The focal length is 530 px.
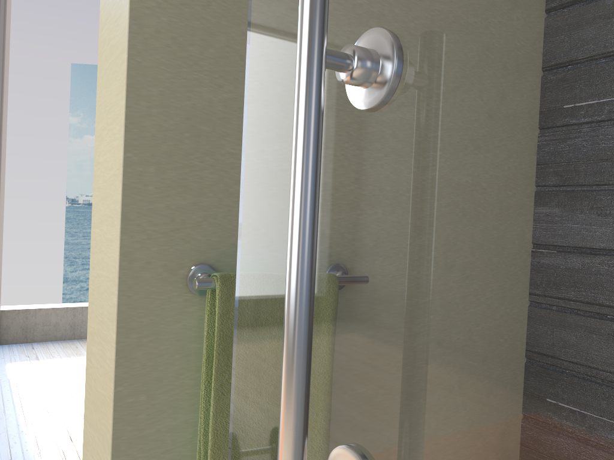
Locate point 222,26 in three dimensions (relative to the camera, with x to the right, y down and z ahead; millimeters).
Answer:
(-121, -293, 765)

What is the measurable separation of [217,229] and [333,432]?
49 centimetres

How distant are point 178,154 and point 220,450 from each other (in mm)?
409

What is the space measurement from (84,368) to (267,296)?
3483 mm

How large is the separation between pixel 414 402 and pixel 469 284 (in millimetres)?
71

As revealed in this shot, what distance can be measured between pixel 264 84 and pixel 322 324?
198 millimetres

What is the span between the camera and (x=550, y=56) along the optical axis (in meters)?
0.21

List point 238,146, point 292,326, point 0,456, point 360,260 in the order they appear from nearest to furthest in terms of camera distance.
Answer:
point 292,326, point 360,260, point 238,146, point 0,456

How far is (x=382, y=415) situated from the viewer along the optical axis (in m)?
0.29

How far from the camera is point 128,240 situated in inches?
27.9

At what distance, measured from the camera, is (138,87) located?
2.32 feet

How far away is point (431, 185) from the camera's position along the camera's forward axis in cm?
26

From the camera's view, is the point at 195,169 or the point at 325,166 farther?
the point at 195,169

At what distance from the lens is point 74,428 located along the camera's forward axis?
251cm

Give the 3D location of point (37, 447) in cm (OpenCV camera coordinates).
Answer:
(-116, 94, 230)

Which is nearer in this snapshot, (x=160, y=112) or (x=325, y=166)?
(x=325, y=166)

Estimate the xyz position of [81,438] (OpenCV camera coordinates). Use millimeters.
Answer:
(-1020, 946, 2408)

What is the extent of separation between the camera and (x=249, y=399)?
426mm

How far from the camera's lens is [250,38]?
0.44 m

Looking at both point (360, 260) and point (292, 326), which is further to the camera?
point (360, 260)

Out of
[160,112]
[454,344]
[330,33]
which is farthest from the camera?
[160,112]

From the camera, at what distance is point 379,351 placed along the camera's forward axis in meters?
0.29

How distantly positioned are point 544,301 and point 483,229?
4 cm
